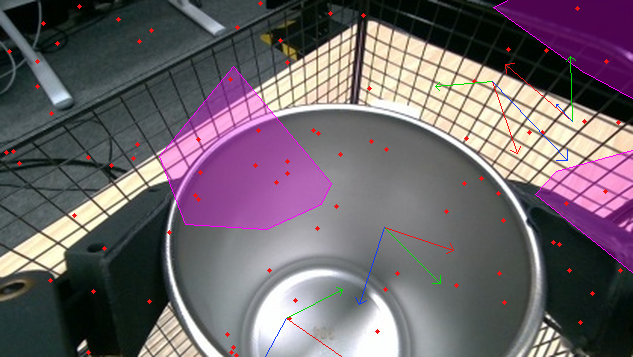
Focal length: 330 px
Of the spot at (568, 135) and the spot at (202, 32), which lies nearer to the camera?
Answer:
The spot at (568, 135).
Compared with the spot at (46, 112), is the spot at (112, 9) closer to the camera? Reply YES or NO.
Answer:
NO.
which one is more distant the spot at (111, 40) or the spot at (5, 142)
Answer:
The spot at (111, 40).
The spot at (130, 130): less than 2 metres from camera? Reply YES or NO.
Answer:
YES.
